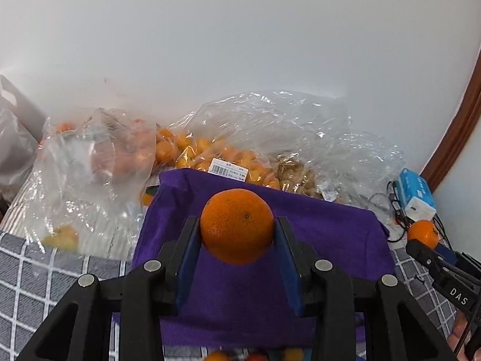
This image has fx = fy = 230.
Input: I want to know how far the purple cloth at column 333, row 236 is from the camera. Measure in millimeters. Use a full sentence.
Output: The purple cloth at column 333, row 236 lies at roughly 321 mm from the camera.
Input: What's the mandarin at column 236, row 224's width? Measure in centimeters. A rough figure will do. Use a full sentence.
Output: The mandarin at column 236, row 224 measures 4 cm across.
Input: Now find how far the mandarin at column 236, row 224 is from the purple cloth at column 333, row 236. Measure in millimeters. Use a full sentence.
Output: Measured in 3D, the distance from the purple cloth at column 333, row 236 to the mandarin at column 236, row 224 is 278 mm.
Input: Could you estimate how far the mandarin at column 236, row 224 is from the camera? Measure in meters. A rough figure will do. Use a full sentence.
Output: The mandarin at column 236, row 224 appears at a camera distance of 0.10 m.
